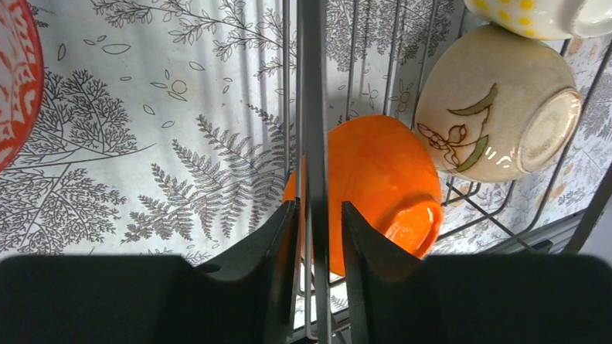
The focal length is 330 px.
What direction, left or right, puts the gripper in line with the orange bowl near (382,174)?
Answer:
Right
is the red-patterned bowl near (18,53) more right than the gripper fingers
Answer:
No
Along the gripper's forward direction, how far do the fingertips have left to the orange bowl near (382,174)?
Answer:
Around 2.7cm
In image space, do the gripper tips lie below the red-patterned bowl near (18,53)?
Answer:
Yes
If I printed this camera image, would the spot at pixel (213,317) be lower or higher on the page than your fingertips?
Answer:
Lower
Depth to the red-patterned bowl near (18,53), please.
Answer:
Around 10.3cm
